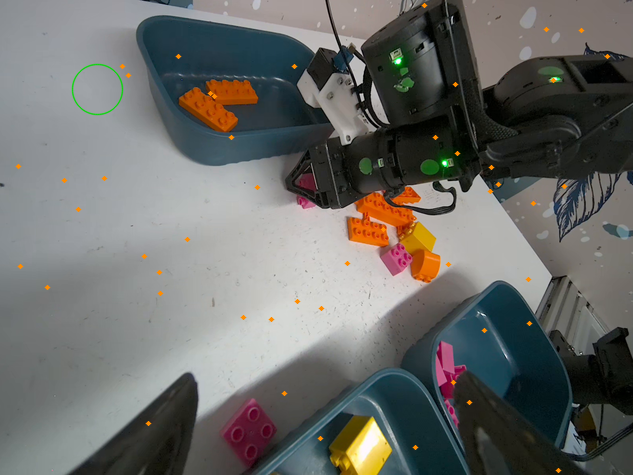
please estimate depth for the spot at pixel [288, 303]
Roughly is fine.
29 cm
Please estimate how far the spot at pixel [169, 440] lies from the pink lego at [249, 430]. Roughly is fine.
16 cm
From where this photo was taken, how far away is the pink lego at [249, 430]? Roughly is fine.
22 cm
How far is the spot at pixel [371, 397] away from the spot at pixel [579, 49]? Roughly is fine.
71 cm
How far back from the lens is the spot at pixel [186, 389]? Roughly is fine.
9 cm
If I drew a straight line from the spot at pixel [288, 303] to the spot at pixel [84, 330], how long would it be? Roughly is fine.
17 cm
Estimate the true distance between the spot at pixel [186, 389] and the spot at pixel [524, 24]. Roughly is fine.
82 cm
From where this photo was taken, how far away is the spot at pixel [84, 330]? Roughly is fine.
21 cm
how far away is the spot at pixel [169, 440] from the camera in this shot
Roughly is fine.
8 cm
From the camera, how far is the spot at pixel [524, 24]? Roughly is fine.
54 cm
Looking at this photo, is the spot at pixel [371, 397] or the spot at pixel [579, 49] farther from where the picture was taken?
the spot at pixel [579, 49]
